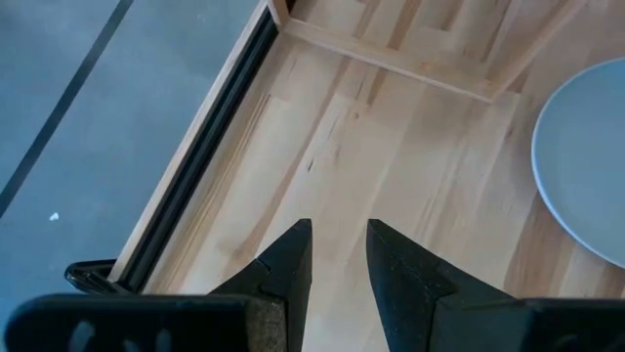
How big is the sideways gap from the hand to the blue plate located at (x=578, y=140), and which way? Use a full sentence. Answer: Compared with the fingertips, the blue plate located at (x=578, y=140) sits off to the side by 0.24 m to the right.
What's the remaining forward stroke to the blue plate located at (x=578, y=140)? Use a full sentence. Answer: Counting only the direction the gripper points, the blue plate located at (x=578, y=140) is ahead of the jaw tips by 0.20 m.
